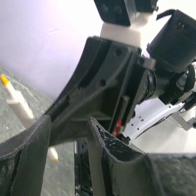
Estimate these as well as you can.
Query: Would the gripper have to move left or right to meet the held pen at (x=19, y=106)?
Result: Left
